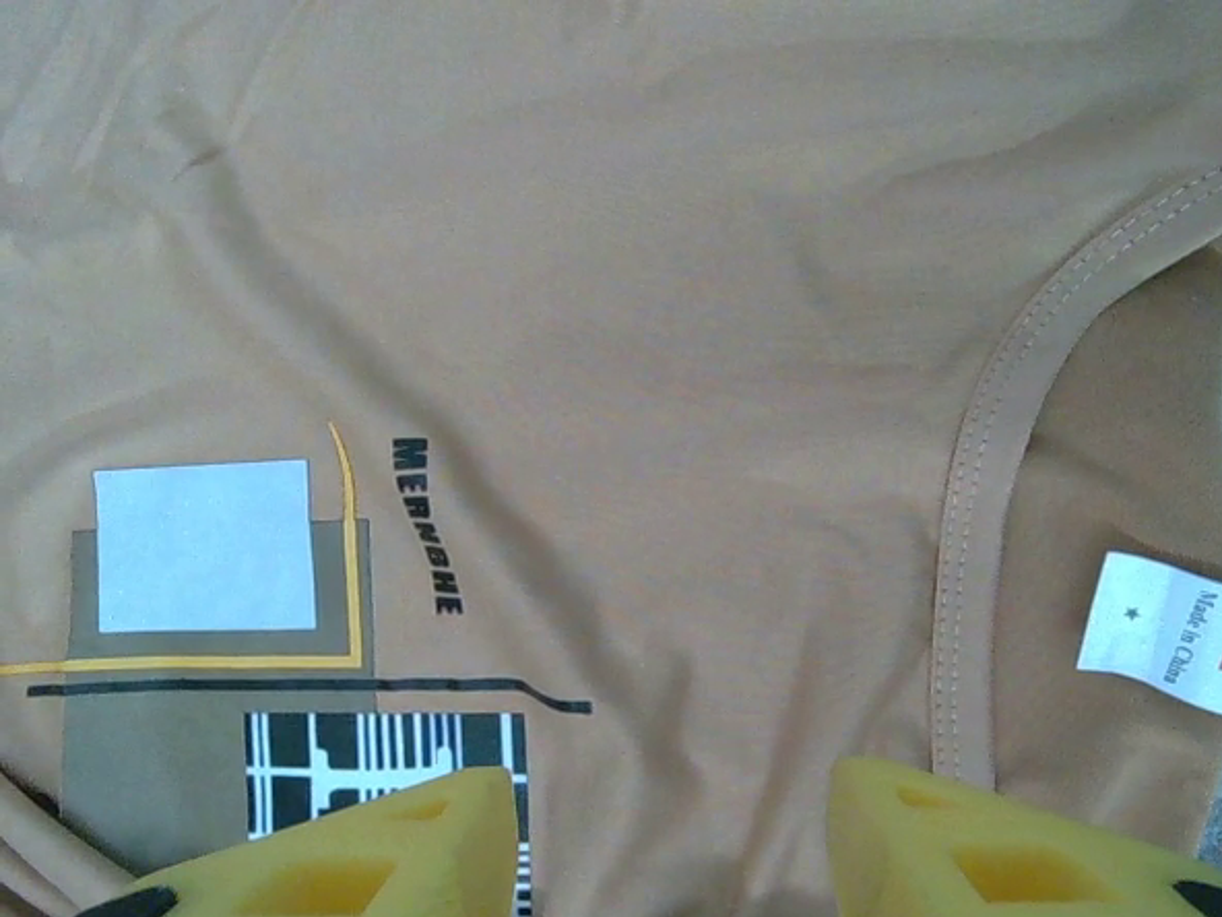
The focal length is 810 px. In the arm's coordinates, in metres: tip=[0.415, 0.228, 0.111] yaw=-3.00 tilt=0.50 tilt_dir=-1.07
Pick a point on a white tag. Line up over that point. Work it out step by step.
White tag: pixel (1181, 630)
Where the gripper would land: (745, 662)
Gap right in the image ≈ 0.086 m
Gap up in the image ≈ 0.009 m
Image right, in the arm's axes = (cos(yaw), sin(yaw)) = (cos(-3.00), sin(-3.00)) = (-0.990, -0.141)
Image up, in the arm's axes = (-sin(yaw), cos(yaw)) = (0.141, -0.990)
Move = gap right × image right + gap up × image up = 0.086 × (-0.990, -0.141) + 0.009 × (0.141, -0.990) = (-0.084, -0.021) m
Target = tip + move = (0.415, 0.228) + (-0.084, -0.021) = (0.331, 0.207) m
Distance to move = √((-0.084)² + (-0.021)²) = 0.087 m
Lined up before the move (within 0.02 m)? 0.087 ≥ 0.02, so no
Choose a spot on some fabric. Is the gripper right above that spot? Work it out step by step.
Fabric: pixel (754, 352)
Where the gripper would land: (745, 662)
Gap right in the image ≈ 0.004 m
Gap up in the image ≈ 0.070 m
Image right, in the arm's axes = (cos(yaw), sin(yaw)) = (cos(-3.00), sin(-3.00)) = (-0.990, -0.141)
Image up, in the arm's axes = (-sin(yaw), cos(yaw)) = (0.141, -0.990)
Move = gap right × image right + gap up × image up = 0.004 × (-0.990, -0.141) + 0.070 × (0.141, -0.990) = (0.006, -0.070) m
Target = tip + move = (0.415, 0.228) + (0.006, -0.070) = (0.421, 0.158) m
Distance to move = √(0.006² + (-0.070)²) = 0.070 m
Lined up (within 0.02 m)? 0.070 ≥ 0.02, so no
